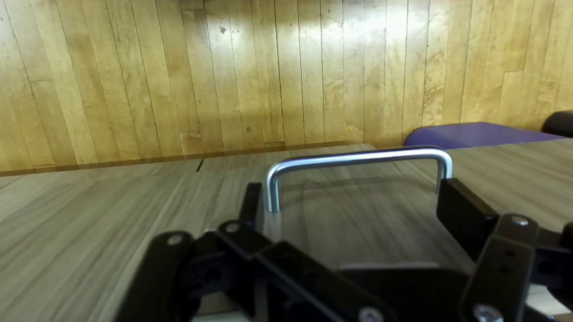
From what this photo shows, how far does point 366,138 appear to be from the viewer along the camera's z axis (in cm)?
92.3

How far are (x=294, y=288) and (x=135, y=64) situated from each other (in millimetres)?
876

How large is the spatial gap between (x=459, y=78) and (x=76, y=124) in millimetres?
1024

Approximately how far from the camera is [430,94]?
0.902 m

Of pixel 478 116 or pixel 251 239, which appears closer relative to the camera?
pixel 251 239

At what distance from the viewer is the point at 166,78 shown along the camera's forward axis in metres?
0.835

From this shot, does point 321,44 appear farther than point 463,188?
Yes

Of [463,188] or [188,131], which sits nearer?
[463,188]

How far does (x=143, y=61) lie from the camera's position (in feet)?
2.690

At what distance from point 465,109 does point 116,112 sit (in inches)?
37.35

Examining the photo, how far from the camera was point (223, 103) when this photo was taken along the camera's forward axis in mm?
860

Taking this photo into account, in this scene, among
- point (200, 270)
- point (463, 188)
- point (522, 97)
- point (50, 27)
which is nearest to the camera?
point (200, 270)

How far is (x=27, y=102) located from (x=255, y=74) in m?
0.581

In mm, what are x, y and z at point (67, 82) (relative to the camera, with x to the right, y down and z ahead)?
(-553, -198, 823)

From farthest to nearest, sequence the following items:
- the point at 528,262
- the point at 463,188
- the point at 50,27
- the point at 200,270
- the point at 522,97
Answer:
the point at 522,97 > the point at 50,27 > the point at 463,188 > the point at 200,270 > the point at 528,262

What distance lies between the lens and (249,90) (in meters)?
0.855

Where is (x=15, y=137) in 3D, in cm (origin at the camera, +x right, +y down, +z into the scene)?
(-70.9, -6.1, 85.4)

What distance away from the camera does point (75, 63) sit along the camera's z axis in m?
0.812

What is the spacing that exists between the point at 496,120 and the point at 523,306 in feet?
3.442

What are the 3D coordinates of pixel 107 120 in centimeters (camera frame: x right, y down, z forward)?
(-47.0, -10.5, 85.4)

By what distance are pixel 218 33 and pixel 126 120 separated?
1.086 ft

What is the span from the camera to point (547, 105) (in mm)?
960

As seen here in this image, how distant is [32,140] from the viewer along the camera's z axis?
858mm
